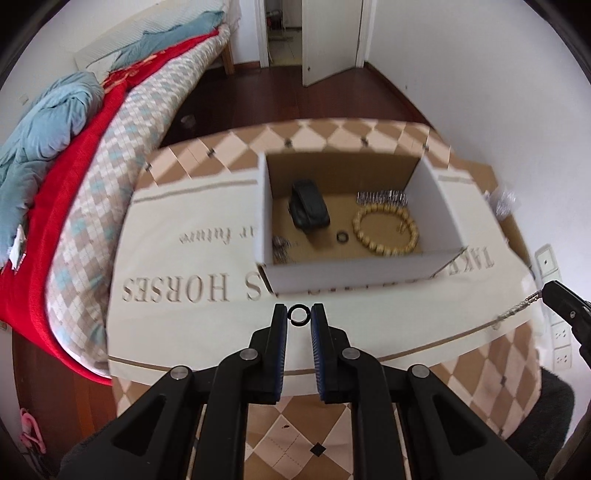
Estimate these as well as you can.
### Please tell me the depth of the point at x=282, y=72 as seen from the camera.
~1430 millimeters.

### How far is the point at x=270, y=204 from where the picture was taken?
~237 millimeters.

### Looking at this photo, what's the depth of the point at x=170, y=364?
~184 millimeters.

